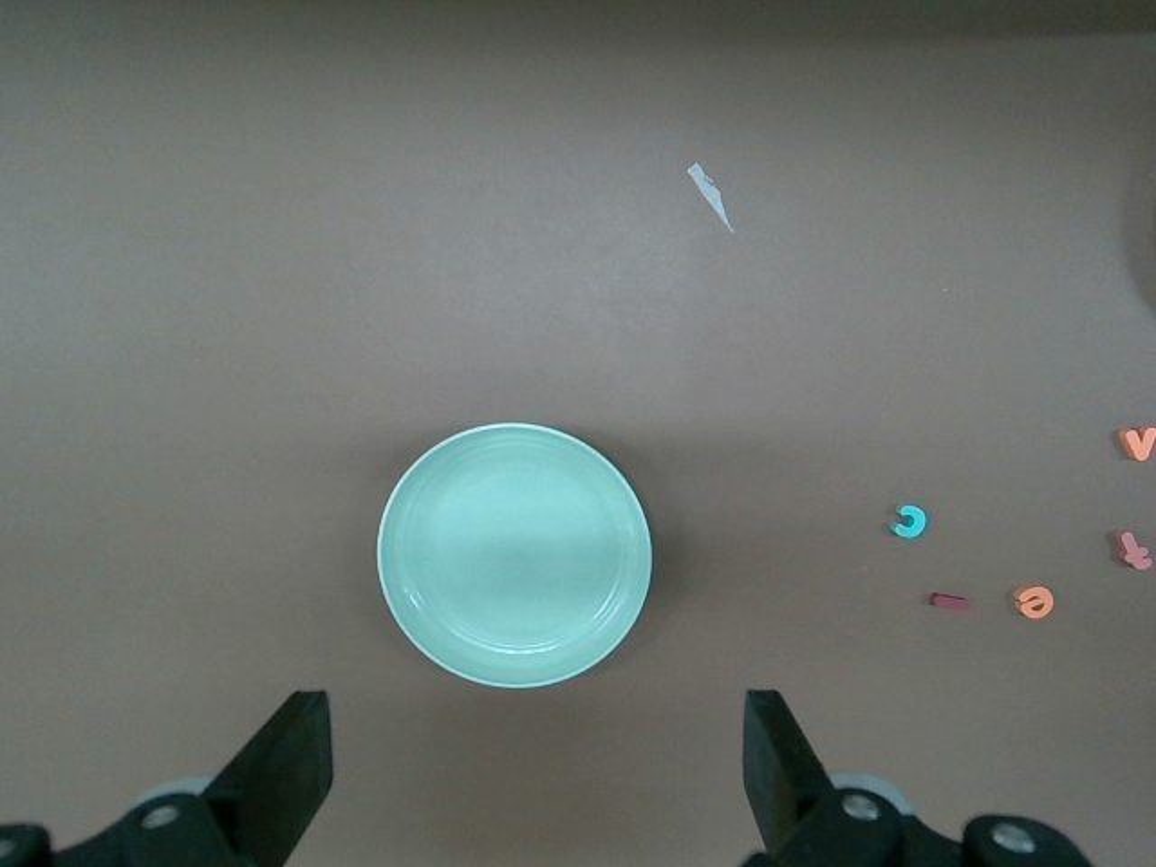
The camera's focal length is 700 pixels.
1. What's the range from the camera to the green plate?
52.2 cm.
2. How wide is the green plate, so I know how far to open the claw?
19.7 cm.
